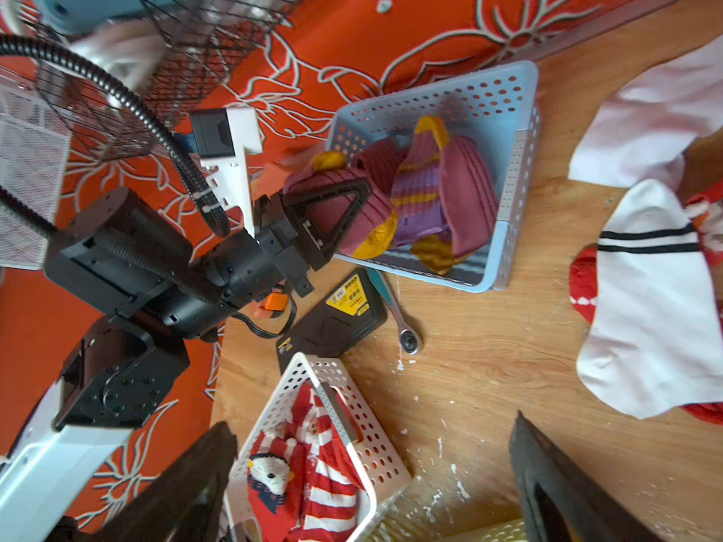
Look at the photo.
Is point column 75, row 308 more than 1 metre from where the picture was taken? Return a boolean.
False
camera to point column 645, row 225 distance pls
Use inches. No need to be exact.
9
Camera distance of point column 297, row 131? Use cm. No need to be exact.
64
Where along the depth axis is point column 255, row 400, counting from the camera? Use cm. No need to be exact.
65
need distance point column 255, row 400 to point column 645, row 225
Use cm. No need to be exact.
68
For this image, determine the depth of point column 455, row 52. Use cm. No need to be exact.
40
